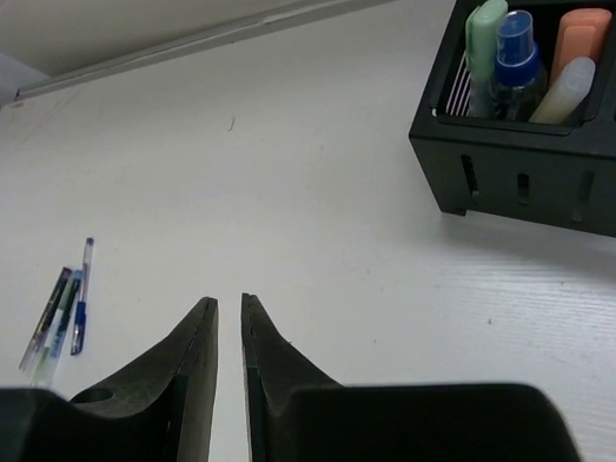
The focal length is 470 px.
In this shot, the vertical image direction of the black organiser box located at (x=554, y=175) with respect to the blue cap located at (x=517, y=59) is down.
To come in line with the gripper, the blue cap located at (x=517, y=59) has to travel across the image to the left.
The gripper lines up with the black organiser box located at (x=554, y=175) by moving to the right.
